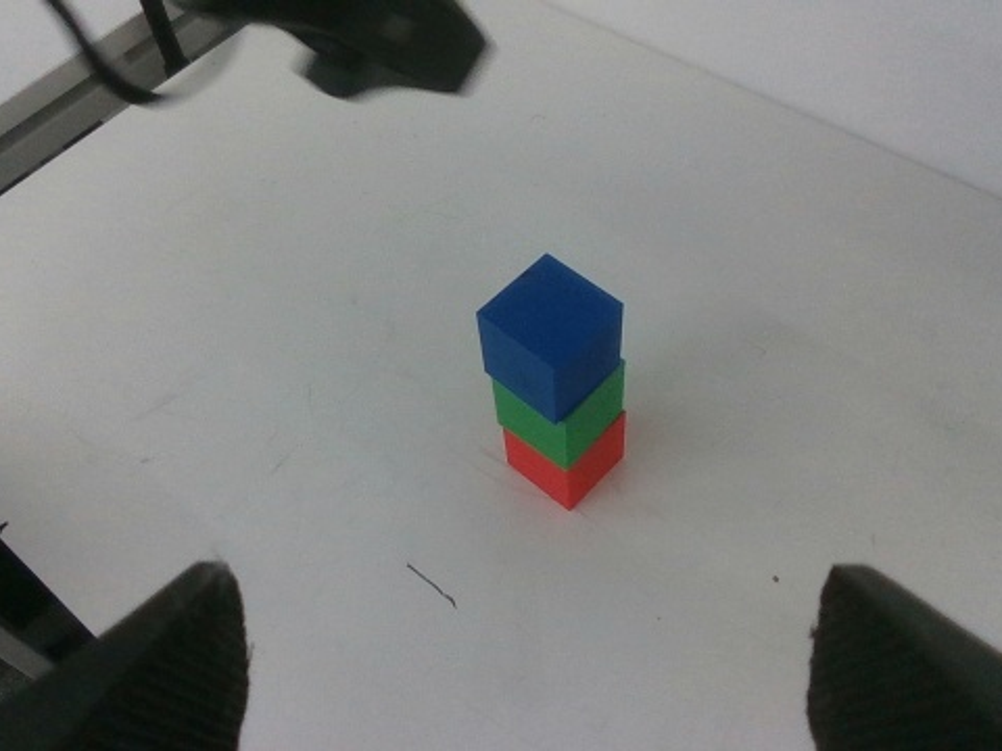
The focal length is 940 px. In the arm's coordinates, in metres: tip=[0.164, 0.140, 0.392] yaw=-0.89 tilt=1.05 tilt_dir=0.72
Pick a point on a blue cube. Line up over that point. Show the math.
Blue cube: pixel (552, 322)
Where the gripper would land: below the picture
Offset right in the picture: about 0.011 m
Offset up in the picture: about 0.252 m
Picture right, in the arm's axes = (cos(yaw), sin(yaw)) = (cos(-0.89), sin(-0.89)) = (0.629, -0.777)
Picture up, in the arm's axes = (-sin(yaw), cos(yaw)) = (0.777, 0.629)
Move = offset right * picture right + offset up * picture up = 0.011 * (0.629, -0.777) + 0.252 * (0.777, 0.629) = (0.203, 0.150) m
Goal = tip + move = (0.164, 0.140) + (0.203, 0.150) = (0.367, 0.290) m
Distance to move = sqrt(0.203^2 + 0.150^2) = 0.252 m
Already lined up (within 0.02 m)? 0.252 >= 0.02, so no
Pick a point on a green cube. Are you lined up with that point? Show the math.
Green cube: pixel (560, 439)
Where the gripper would land: below the picture
Offset right in the picture: about 0.014 m
Offset up in the picture: about 0.236 m
Picture right, in the arm's axes = (cos(yaw), sin(yaw)) = (cos(-0.89), sin(-0.89)) = (0.629, -0.777)
Picture up, in the arm's axes = (-sin(yaw), cos(yaw)) = (0.777, 0.629)
Move = offset right * picture right + offset up * picture up = 0.014 * (0.629, -0.777) + 0.236 * (0.777, 0.629) = (0.192, 0.138) m
Goal = tip + move = (0.164, 0.140) + (0.192, 0.138) = (0.356, 0.278) m
Distance to move = sqrt(0.192^2 + 0.138^2) = 0.236 m
Lined up (within 0.02 m)? 0.236 >= 0.02, so no
